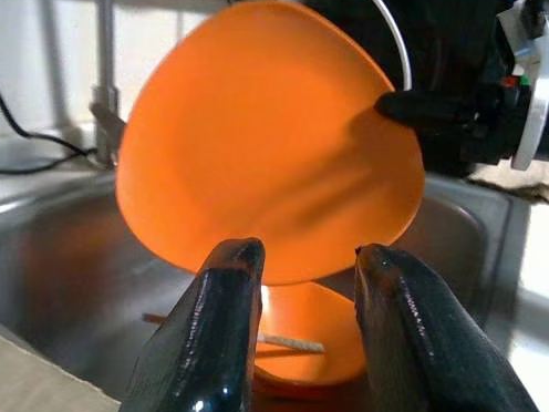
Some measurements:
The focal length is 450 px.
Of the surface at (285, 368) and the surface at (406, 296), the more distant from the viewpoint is the surface at (285, 368).
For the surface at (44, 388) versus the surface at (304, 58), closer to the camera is the surface at (44, 388).
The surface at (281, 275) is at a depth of 32.5 cm.
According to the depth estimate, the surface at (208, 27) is 34.9 cm from the camera.
